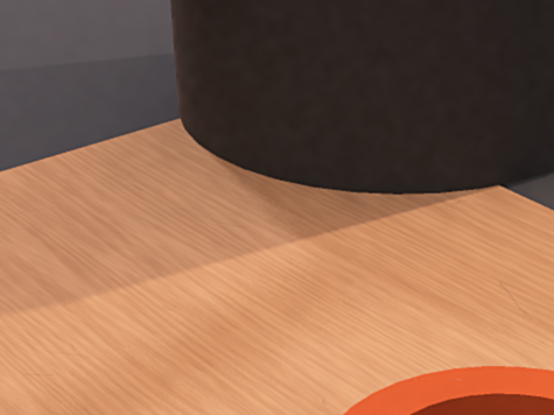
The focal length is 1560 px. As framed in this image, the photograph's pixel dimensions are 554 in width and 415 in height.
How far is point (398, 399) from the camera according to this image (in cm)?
44.2

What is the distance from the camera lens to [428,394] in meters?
0.444

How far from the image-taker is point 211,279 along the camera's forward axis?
22.01 inches

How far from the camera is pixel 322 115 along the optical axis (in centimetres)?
61.2

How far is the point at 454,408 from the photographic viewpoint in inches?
17.48

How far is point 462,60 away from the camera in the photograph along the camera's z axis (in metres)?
0.596

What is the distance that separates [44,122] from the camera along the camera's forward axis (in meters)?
0.696

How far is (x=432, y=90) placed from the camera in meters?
0.600

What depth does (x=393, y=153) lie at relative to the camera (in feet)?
2.008
